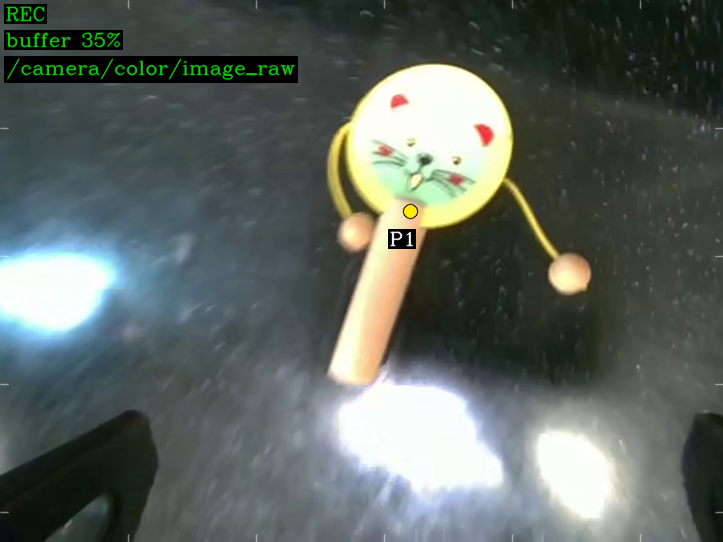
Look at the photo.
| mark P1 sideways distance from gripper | Right by 0.006 m. |
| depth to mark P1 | 0.142 m. |
